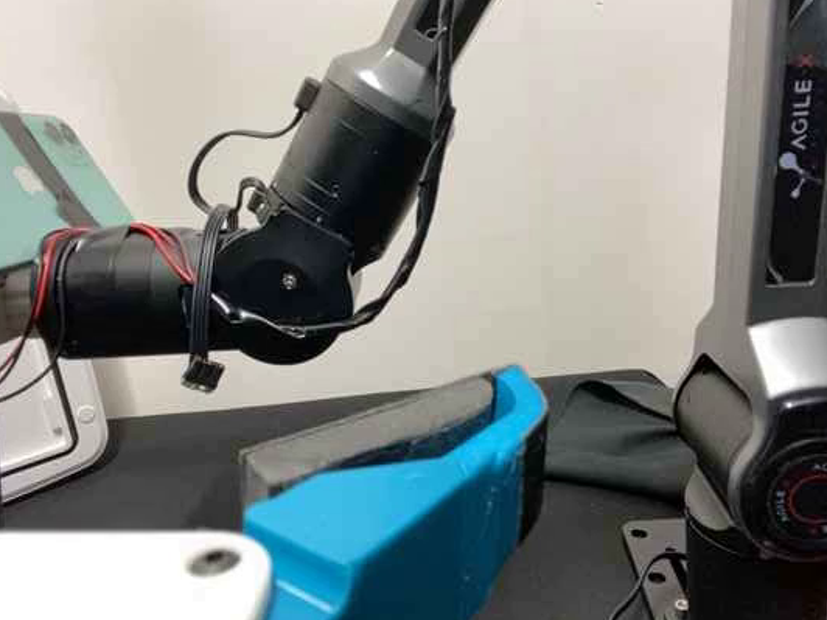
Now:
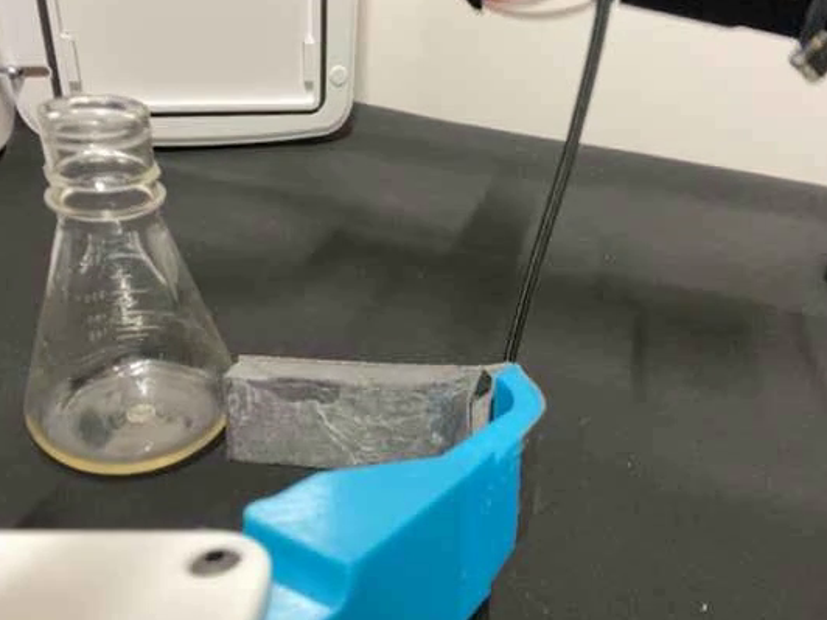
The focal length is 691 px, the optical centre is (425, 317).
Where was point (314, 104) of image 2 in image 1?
[68, 445]
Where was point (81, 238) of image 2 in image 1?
out of view
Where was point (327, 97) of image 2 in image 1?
[79, 435]
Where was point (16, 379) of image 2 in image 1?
out of view
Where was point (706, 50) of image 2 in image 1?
[407, 301]
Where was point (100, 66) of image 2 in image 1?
out of view
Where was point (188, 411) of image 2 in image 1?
out of view
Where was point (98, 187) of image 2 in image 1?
out of view
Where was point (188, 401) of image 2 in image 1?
out of view
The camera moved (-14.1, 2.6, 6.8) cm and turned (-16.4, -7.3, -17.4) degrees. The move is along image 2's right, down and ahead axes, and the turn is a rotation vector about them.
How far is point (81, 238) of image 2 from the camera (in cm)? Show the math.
Same point in image 1: out of view, so can't triangulate
Depth by eye ≈ 23.8 cm
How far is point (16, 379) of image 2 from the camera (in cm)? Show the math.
Same point in image 1: out of view, so can't triangulate
Depth by eye ≈ 31.6 cm
